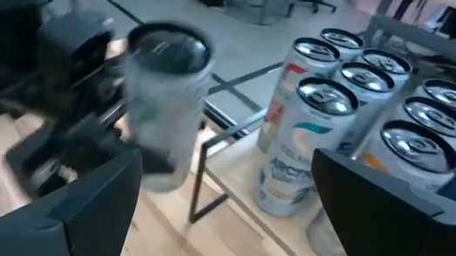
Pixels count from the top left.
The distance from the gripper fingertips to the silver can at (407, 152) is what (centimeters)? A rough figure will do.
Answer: around 17 centimeters
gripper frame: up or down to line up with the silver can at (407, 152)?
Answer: down
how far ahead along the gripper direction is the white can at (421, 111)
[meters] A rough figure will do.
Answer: around 0.14 meters
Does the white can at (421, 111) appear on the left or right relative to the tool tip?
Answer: right
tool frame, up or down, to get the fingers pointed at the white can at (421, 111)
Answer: down
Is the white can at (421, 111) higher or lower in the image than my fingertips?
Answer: higher
